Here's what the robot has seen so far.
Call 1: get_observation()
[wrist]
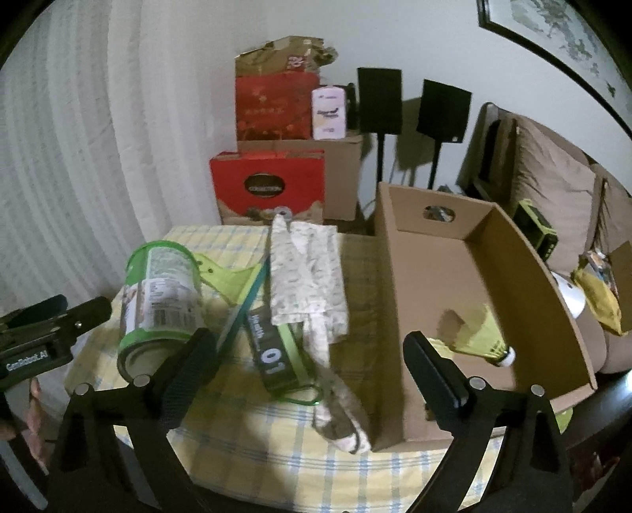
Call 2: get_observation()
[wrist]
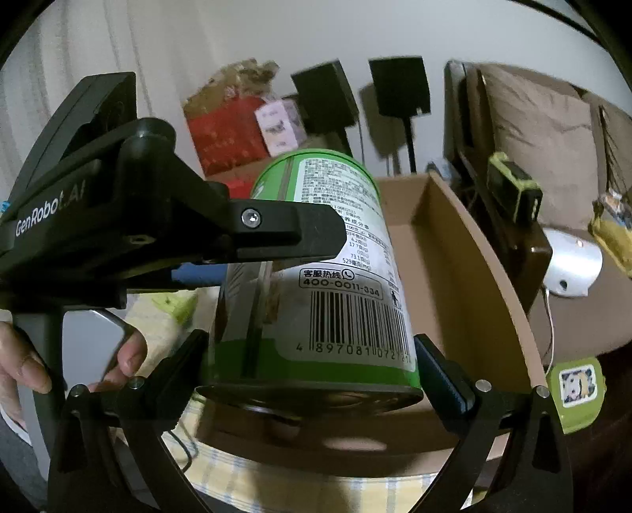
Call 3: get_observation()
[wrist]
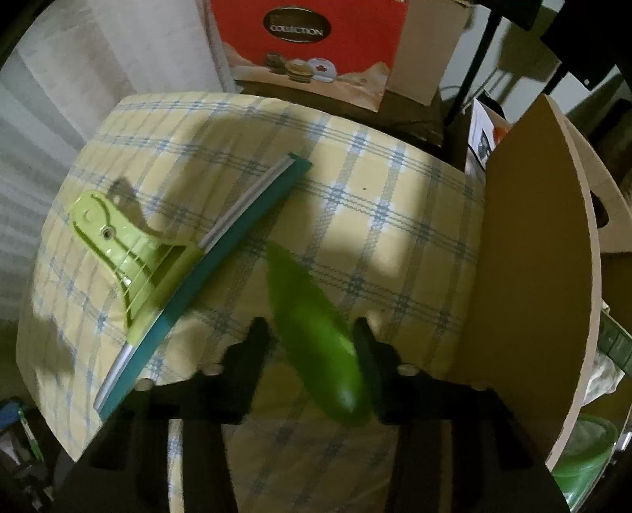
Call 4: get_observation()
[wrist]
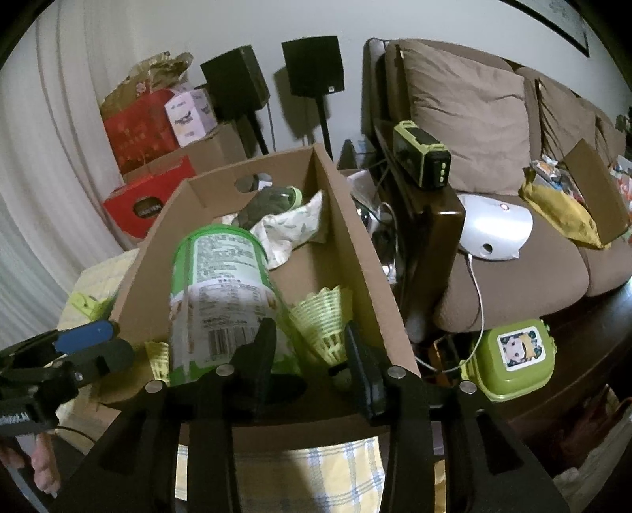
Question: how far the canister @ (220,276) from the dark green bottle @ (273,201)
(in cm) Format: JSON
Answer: {"estimate_cm": 12.0}

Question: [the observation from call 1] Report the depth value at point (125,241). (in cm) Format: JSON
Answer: {"estimate_cm": 39.9}

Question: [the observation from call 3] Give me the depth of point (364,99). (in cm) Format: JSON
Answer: {"estimate_cm": 36.4}

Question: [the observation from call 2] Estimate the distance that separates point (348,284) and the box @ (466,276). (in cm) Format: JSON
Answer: {"estimate_cm": 20.6}

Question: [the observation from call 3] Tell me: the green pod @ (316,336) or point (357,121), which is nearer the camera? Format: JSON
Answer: {"estimate": "green pod @ (316,336)"}

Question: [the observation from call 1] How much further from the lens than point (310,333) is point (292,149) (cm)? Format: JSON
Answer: {"estimate_cm": 40.0}

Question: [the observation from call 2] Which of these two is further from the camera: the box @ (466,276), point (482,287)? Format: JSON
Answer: {"estimate": "box @ (466,276)"}

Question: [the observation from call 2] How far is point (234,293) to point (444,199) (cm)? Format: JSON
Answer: {"estimate_cm": 28.8}

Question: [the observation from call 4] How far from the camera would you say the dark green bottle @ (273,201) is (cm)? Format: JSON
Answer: {"estimate_cm": 25.5}

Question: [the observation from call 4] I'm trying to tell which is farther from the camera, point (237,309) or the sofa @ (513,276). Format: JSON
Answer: {"estimate": "sofa @ (513,276)"}

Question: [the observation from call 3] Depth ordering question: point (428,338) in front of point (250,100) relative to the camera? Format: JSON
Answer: {"estimate": true}

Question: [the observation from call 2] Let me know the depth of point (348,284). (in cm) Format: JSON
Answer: {"estimate_cm": 8.2}

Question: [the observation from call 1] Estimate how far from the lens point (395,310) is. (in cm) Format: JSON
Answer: {"estimate_cm": 18.5}

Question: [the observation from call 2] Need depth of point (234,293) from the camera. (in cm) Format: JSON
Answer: {"estimate_cm": 8.9}

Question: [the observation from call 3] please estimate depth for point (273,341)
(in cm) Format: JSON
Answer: {"estimate_cm": 12.7}

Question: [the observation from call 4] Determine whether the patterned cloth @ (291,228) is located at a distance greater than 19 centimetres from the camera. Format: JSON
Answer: {"estimate": true}

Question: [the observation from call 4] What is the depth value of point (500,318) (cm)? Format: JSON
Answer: {"estimate_cm": 40.5}

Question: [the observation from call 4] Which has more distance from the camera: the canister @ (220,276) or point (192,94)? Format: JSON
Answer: {"estimate": "point (192,94)"}

